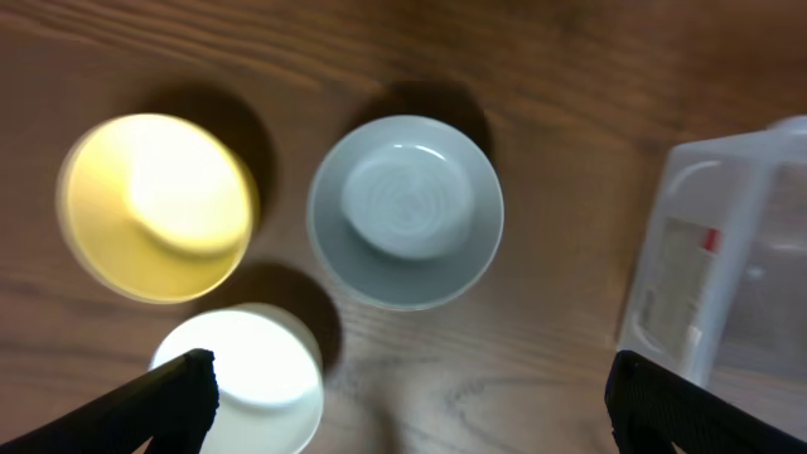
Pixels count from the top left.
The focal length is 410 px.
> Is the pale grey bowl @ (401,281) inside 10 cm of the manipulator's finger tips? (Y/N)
N
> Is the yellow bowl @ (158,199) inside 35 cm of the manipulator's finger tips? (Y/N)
Y
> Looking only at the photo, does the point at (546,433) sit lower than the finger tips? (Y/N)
Y
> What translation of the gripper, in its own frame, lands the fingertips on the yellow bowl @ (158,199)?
left by 18.2 cm / down by 4.1 cm / forward by 20.7 cm
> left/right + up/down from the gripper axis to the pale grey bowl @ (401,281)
left by 0.3 cm / down by 8.8 cm
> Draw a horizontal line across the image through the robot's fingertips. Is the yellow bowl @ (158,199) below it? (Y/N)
N
